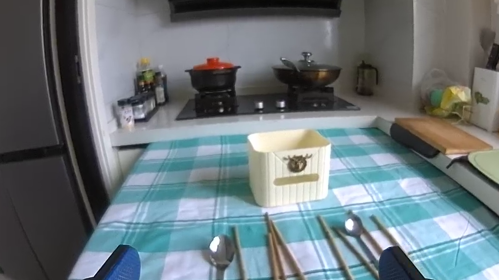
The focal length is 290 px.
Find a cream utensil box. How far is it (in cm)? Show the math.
Pixel: (289, 162)
Edge pixels: (249, 170), (329, 164)
Span in the image = sqrt((329 - 249)^2 + (170 - 164)^2) = 80 px
True span ≈ 16.8 cm
Depth = focal length * true span / span in the image = 290 * 16.8 / 80 = 60.9 cm
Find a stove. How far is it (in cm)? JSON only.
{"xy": [214, 104], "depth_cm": 120.1}
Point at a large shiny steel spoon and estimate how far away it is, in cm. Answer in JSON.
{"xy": [222, 245], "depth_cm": 45.9}
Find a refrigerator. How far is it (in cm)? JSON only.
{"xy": [34, 189], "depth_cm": 95.1}
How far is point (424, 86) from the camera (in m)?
1.054
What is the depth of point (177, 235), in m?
0.518
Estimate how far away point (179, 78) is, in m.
1.464
